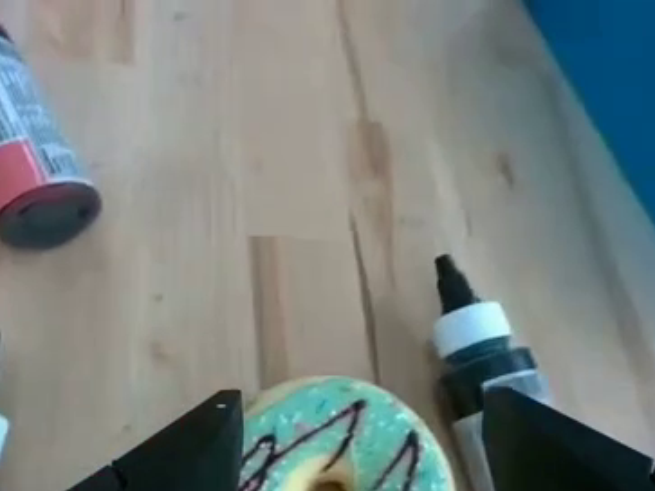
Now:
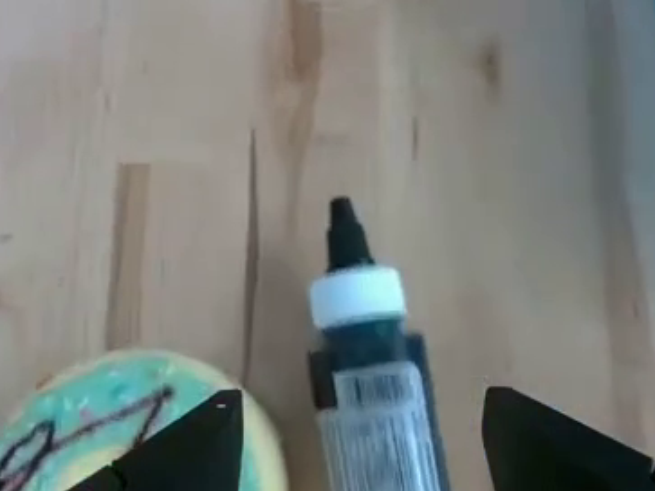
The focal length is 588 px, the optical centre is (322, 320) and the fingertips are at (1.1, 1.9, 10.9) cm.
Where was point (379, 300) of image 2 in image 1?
[491, 329]
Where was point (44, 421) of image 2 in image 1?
[265, 435]
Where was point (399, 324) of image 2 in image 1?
[509, 345]
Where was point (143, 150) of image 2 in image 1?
[267, 226]
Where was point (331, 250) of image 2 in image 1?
[442, 294]
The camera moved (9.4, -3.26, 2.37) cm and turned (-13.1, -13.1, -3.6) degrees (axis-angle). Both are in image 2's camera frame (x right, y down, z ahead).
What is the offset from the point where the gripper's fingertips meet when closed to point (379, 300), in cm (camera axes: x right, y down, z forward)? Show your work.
Same point in image 1: (491, 329)
Lens distortion: small
Corrected for the turn = (491, 329) rotated by (13.1, 13.1, 3.6) degrees = (660, 203)
Parallax in x = 660 - 379 = 281 px
Pixels from centre = 660 - 322 = 338 px
Depth = (focal length · move right - pixels from centre · move ahead) / parallax = (588 · 9.4 - 338 · 2.37) / 281 = (5527.2 - 801.06) / 281 = 4726.14 / 281 = 16.8 cm
Right of the camera = (x - centre x) · depth / focal length = (379 - 322) · 16.8 / 588 = 1.6 cm
Down from the camera = (y - centre y) · depth / focal length = (300 - 320) · 16.8 / 588 = -0.6 cm
From the fingertips = (right, down, depth) - fingertips = (1.6, -0.6, 16.8) - (1.1, 1.9, 10.9) = (0.5, -2.5, 5.9) cm
Would the fingertips close on that exact spot? no
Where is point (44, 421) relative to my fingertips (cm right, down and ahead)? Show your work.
Same point in image 1: (265, 435)
Lens distortion: small
Corrected for the turn = (265, 435) rotated by (13.1, 13.1, 3.6) degrees = (398, 299)
Parallax in x = 398 - 44 = 354 px
Pixels from centre = 398 - 322 = 76 px
Depth = (focal length · move right - pixels from centre · move ahead) / parallax = (588 · 9.4 - 76 · 2.37) / 354 = (5527.2 - 180.12) / 354 = 5347.08 / 354 = 15.1 cm
Right of the camera = (x - centre x) · depth / focal length = (44 - 322) · 15.1 / 588 = -7.1 cm
Down from the camera = (y - centre y) · depth / focal length = (421 - 320) · 15.1 / 588 = 2.6 cm
From the fingertips = (right, down, depth) - fingertips = (-7.1, 2.6, 15.1) - (1.1, 1.9, 10.9) = (-8.2, 0.7, 4.2) cm
Would the fingertips close on that exact spot? no
